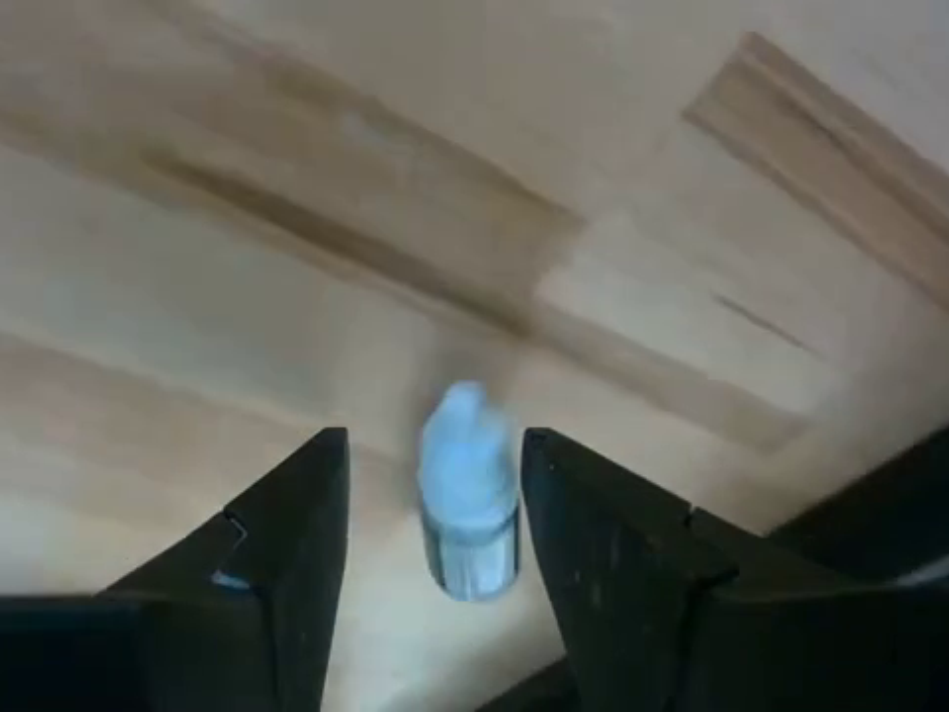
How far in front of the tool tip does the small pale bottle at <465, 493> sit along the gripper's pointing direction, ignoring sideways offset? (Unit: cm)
~0.5 cm.

